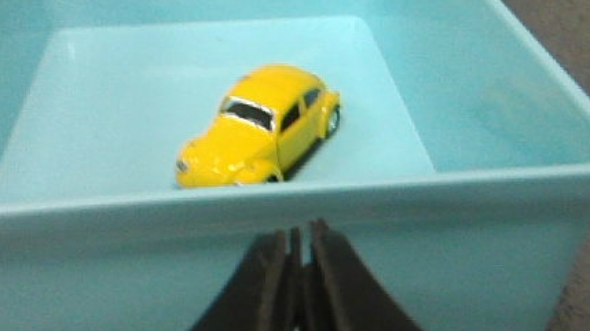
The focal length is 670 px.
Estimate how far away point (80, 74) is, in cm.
42.2
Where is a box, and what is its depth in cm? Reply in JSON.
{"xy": [70, 37], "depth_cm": 46.1}
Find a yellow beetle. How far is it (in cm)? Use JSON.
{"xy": [278, 109], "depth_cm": 32.1}
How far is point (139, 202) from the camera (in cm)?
17.1
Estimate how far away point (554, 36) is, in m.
0.471
